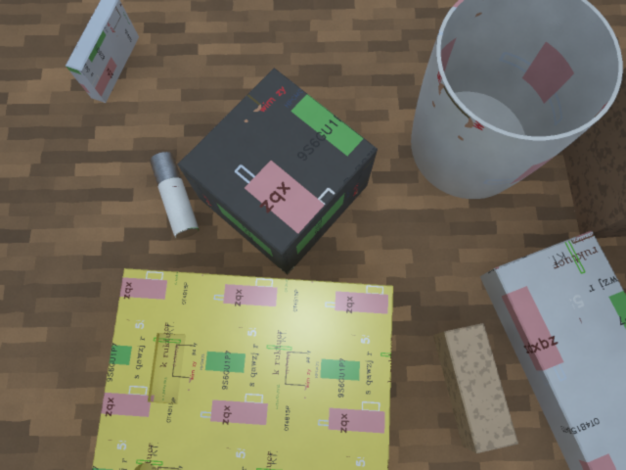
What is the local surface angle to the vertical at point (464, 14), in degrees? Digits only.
1
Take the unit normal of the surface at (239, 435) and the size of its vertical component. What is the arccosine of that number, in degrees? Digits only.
0
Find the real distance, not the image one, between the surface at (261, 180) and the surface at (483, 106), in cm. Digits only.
16
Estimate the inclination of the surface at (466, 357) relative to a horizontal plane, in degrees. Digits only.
0
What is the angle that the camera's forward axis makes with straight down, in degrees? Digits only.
15
